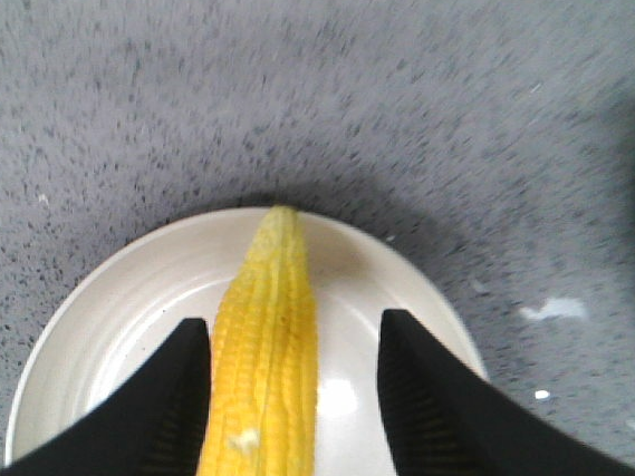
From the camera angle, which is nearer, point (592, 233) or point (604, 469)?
point (604, 469)

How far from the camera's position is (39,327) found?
9.47 inches

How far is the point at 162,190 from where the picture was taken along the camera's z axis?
24.5 centimetres

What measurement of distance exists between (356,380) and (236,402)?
80 mm

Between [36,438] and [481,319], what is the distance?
0.648 ft

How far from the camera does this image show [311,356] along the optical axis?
0.193m

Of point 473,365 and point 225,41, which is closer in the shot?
point 473,365

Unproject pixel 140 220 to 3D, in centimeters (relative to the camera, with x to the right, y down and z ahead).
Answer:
(-7.9, -0.8, 24.3)

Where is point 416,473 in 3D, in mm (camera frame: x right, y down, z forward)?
(17, 40, 97)

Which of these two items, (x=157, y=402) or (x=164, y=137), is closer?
(x=157, y=402)

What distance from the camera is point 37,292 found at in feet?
0.788

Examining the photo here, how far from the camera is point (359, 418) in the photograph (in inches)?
9.72

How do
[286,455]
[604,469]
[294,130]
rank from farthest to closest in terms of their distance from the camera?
1. [294,130]
2. [286,455]
3. [604,469]

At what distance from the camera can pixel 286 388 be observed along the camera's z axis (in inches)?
7.16

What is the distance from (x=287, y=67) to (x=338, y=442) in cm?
17.0

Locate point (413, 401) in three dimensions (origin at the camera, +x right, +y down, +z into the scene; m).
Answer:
(0.016, 0.028, 0.096)

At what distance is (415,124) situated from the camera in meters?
0.260

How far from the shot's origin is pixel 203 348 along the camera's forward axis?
0.108m

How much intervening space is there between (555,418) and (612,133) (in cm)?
13.6

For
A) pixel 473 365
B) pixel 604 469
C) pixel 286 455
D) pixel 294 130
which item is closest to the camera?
pixel 604 469

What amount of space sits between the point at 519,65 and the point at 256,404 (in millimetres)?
199

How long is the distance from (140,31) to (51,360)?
0.150 meters

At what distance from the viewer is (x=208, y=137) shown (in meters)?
0.248
